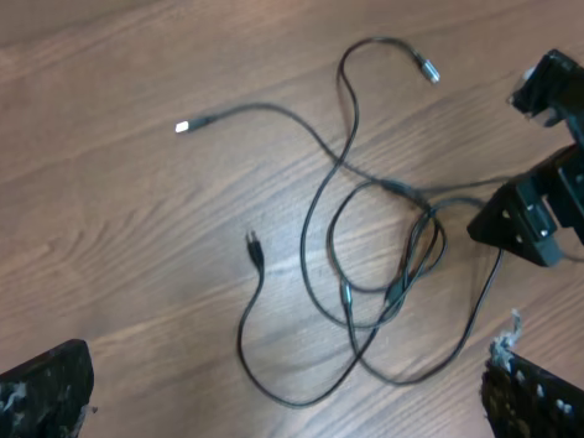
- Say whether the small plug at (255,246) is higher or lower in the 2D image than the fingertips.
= higher
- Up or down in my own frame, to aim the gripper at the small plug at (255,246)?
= down
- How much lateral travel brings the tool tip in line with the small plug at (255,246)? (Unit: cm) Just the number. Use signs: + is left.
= +4.4
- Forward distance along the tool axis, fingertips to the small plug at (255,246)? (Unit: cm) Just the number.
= 34.3
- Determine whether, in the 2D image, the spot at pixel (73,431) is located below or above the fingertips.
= below
